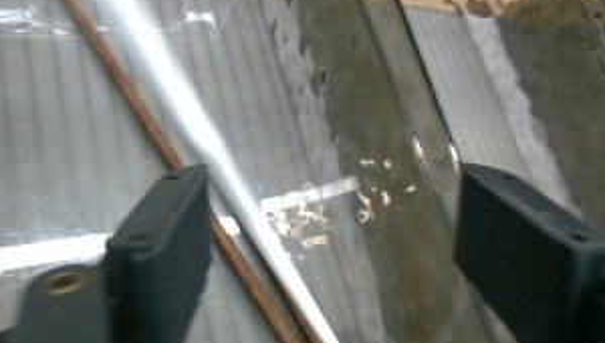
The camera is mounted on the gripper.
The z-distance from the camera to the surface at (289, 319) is 19.2 centimetres.
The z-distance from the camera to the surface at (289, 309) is 19.3 centimetres.
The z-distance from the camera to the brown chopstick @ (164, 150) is 19.1 centimetres.
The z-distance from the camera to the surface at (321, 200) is 21.9 centimetres.
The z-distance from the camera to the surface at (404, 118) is 16.8 centimetres.
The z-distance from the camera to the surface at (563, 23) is 29.2 centimetres.
